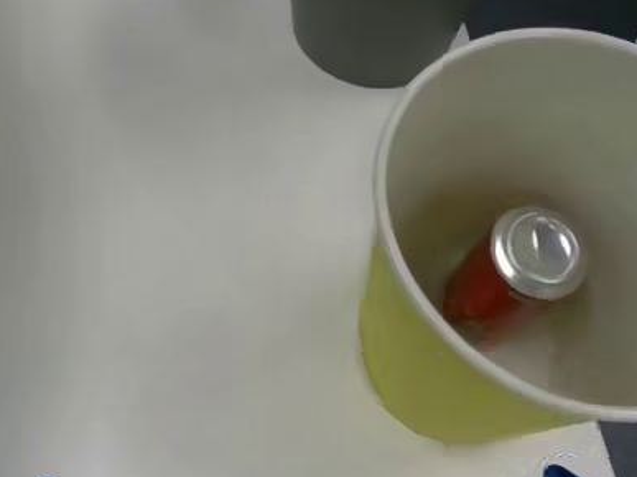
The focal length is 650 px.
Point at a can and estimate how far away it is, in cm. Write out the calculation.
Location: (520, 263)
Endpoints: (479, 244), (543, 308)
Apparent size = sqrt((543 - 479)**2 + (308 - 244)**2) = 91 px
Real size ~ 6.3 cm
Depth = focal length * real size / apparent size = 650 * 6.3 / 91 = 45.0 cm
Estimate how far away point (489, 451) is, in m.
0.486
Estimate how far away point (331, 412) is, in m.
0.489
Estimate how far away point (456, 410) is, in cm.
36.8
